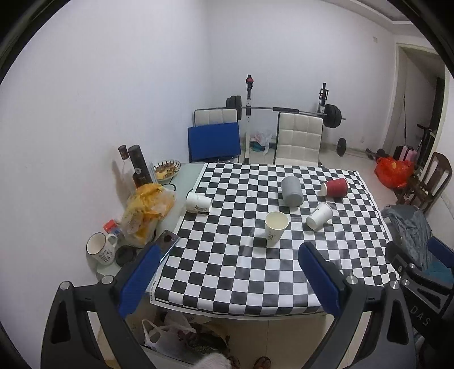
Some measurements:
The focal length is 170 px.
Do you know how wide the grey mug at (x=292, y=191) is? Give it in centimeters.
8.7 centimeters
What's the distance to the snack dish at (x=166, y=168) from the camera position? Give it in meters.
0.949 meters
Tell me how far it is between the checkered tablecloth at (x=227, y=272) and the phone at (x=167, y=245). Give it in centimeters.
23.6 centimeters
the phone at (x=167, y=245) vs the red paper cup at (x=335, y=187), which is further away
the red paper cup
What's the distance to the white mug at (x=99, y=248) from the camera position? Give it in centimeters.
49.4 centimeters
